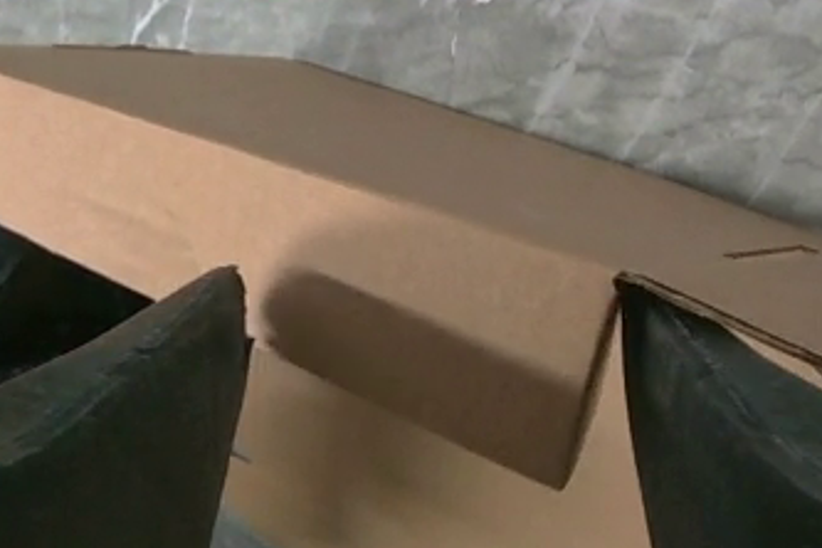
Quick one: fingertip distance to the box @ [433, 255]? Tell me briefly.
The box @ [433, 255] is located 0.008 m from the end effector's fingertips.
